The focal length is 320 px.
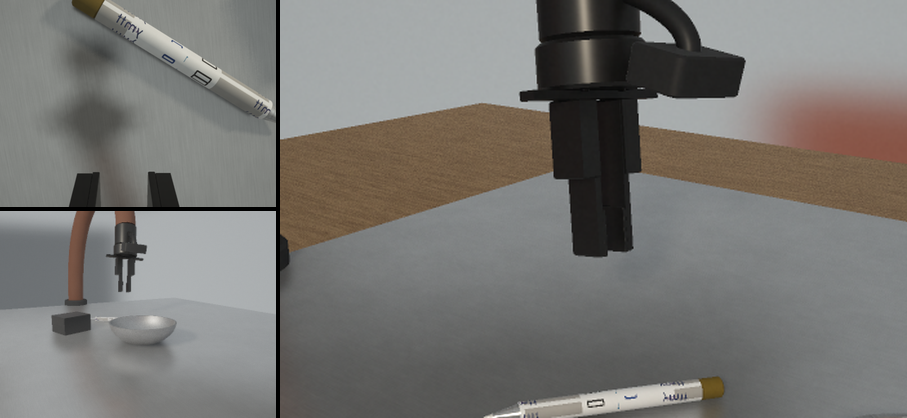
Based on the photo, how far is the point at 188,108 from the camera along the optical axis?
192 mm

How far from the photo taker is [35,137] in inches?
7.13

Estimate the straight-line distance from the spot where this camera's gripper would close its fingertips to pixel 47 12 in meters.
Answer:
0.113

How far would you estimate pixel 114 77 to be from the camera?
7.20 inches

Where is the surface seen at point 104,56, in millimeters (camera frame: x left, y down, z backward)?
(19, -27, -180)

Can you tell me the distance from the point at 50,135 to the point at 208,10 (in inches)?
4.57

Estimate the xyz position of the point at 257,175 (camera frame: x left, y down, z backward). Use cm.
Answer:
(-7.5, 4.5, -20.4)

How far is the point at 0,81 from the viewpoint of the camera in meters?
0.174

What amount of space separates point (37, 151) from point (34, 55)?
55mm

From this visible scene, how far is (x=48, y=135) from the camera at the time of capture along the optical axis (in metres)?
0.182

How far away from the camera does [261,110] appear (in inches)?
7.28

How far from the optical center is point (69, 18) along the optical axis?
0.175 m

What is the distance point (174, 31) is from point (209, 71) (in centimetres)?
3.1

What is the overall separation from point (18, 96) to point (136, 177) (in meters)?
0.083

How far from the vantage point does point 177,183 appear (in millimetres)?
197

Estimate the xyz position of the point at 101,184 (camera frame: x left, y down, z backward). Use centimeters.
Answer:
(2.2, 4.9, -19.1)

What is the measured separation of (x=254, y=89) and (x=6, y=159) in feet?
0.499

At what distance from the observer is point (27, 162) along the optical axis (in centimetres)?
18.2

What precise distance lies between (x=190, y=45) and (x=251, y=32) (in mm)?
38
